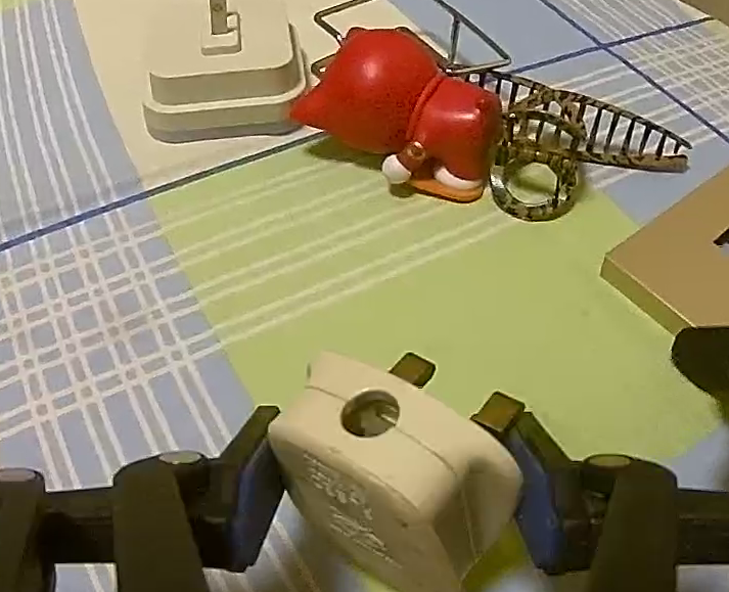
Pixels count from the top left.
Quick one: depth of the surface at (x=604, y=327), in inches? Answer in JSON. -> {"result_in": 9.0}
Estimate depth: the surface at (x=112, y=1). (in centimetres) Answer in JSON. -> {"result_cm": 35.3}
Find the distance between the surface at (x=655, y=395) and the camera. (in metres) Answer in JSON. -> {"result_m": 0.213}
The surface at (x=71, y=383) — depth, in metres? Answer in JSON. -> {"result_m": 0.211}
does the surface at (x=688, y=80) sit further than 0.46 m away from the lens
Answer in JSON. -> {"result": false}
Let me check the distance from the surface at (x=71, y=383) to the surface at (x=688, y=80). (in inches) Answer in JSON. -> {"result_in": 11.5}
